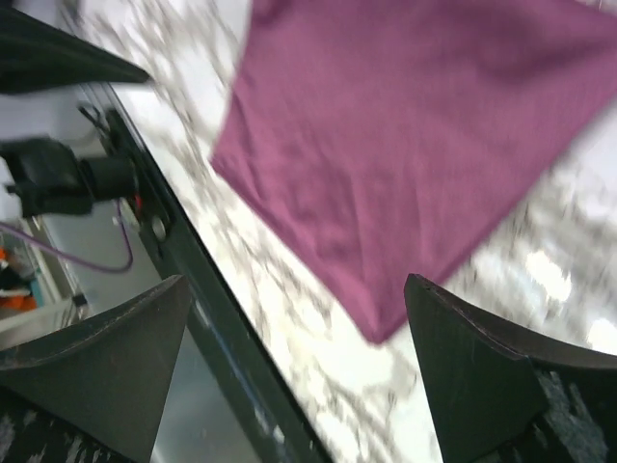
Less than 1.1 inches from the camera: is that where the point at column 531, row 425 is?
No.

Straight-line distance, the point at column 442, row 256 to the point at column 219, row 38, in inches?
Around 10.9 inches.

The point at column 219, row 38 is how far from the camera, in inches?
Around 13.6 inches.

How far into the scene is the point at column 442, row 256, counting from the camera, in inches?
Around 9.9 inches.

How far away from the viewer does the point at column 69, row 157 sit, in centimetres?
Around 44.0 centimetres.

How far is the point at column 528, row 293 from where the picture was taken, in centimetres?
Around 22.2 centimetres.

